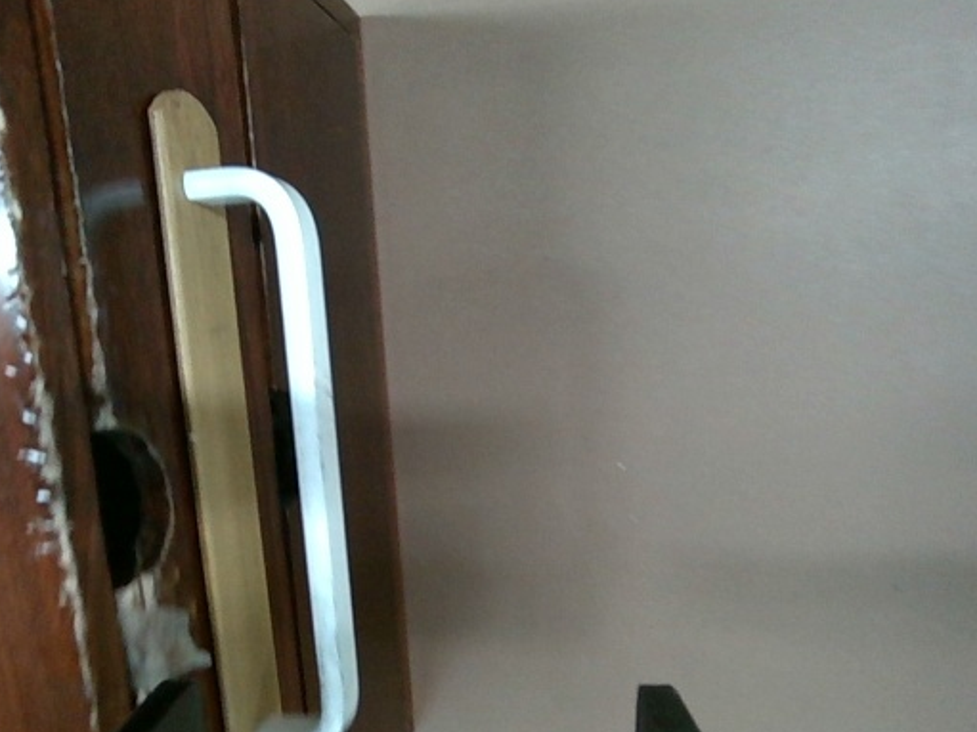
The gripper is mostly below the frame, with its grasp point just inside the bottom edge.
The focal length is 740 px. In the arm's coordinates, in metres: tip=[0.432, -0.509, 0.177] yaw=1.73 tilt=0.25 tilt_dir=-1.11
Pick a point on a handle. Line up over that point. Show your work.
Handle: pixel (316, 459)
Going straight down, the gripper lands at: (538, 514)
Error right in the picture: about -0.037 m
Error up in the picture: about 0.054 m
Picture right, in the arm's axes = (cos(yaw), sin(yaw)) = (cos(1.73), sin(1.73)) = (-0.159, 0.987)
Picture up, in the arm's axes = (-sin(yaw), cos(yaw)) = (-0.987, -0.159)
Move = error right * picture right + error up * picture up = -0.037 * (-0.159, 0.987) + 0.054 * (-0.987, -0.159) = (-0.047, -0.045) m
New position = tip + move = (0.432, -0.509) + (-0.047, -0.045) = (0.385, -0.554) m
Distance to move = sqrt((-0.047)^2 + (-0.045)^2) = 0.065 m
Lined up before the move (within 0.02 m)? 0.065 >= 0.02, so no
